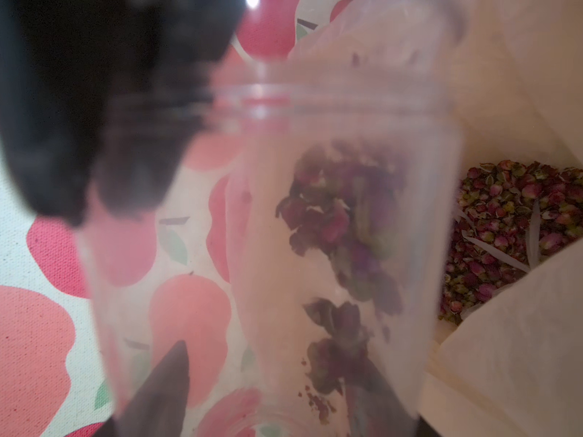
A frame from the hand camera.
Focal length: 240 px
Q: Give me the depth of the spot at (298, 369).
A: 7.9 cm
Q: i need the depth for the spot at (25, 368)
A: 25.0 cm
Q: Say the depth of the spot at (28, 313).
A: 24.9 cm
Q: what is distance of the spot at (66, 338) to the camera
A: 27.0 cm
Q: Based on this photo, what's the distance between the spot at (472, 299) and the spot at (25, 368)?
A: 50.4 cm
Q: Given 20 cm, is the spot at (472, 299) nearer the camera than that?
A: No
